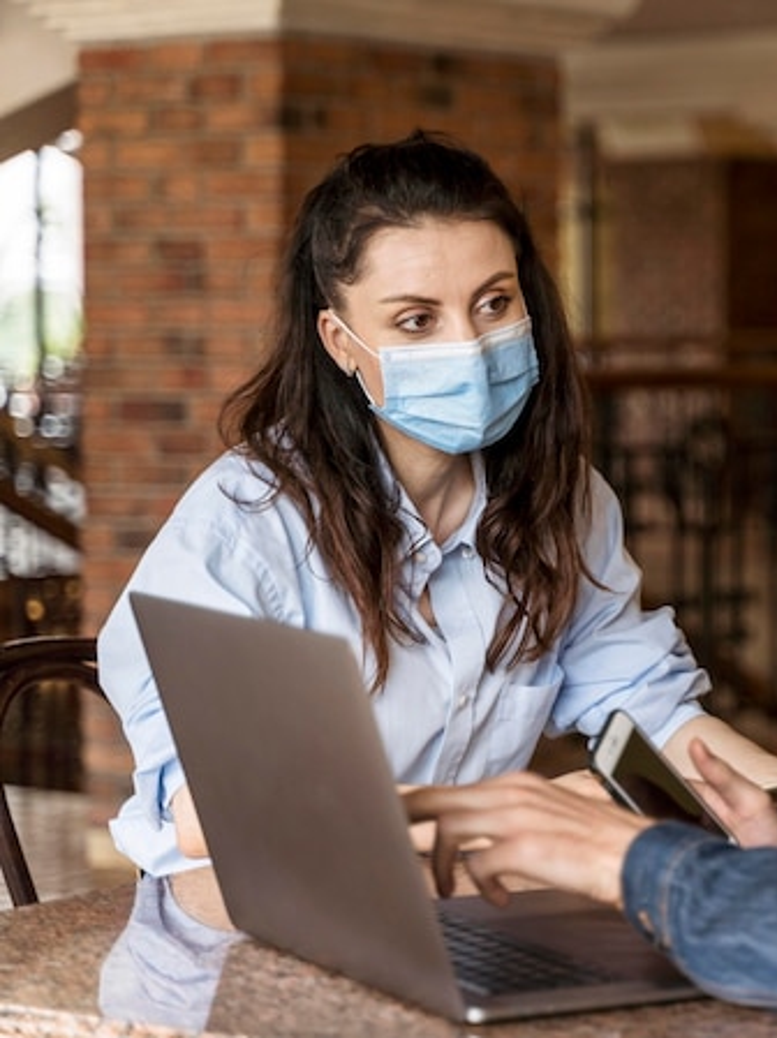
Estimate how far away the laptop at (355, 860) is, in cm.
188.5
